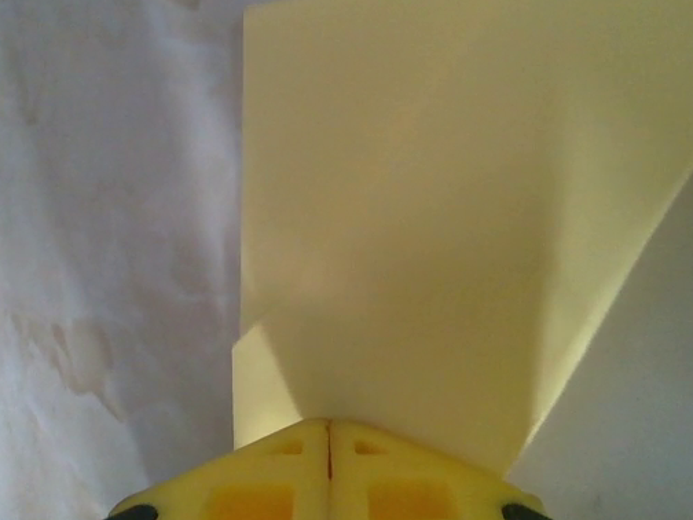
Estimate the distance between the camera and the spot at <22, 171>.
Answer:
about 17.3 cm
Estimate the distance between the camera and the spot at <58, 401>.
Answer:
about 17.7 cm
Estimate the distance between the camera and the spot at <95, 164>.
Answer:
about 14.1 cm
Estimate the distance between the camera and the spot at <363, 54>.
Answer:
about 8.3 cm
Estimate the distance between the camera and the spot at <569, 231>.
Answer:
about 6.7 cm
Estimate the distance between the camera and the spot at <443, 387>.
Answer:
about 8.1 cm
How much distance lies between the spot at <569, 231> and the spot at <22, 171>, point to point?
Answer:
about 17.3 cm
